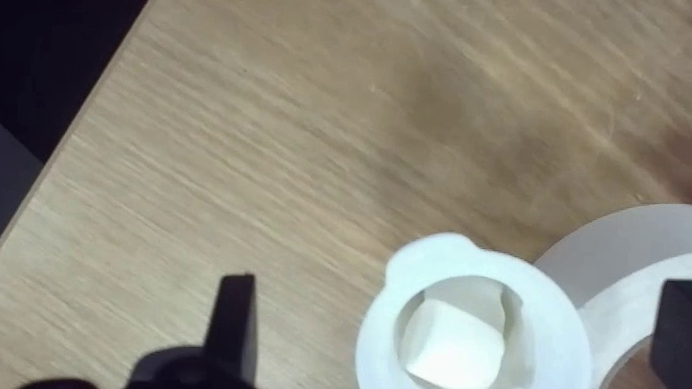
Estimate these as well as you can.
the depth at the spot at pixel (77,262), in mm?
About 308 millimeters.
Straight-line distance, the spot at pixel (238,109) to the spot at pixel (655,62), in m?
About 0.163 meters.
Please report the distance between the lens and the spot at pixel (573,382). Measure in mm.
About 252 millimeters.
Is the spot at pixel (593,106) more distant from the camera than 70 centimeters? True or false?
False.
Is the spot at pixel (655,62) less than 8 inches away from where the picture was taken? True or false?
False.
